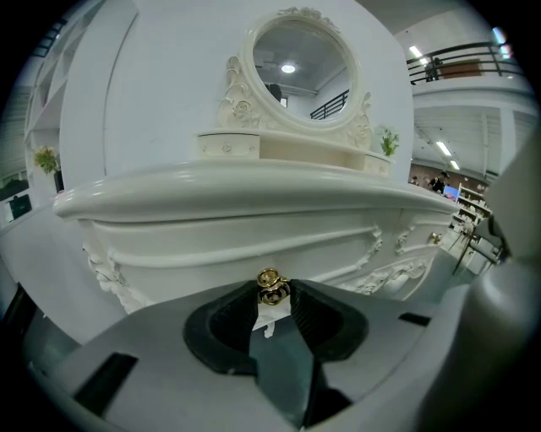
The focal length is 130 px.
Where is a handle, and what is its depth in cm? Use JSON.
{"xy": [272, 288], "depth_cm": 7.9}
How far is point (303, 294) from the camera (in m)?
0.063
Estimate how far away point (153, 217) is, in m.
0.054
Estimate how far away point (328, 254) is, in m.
0.110
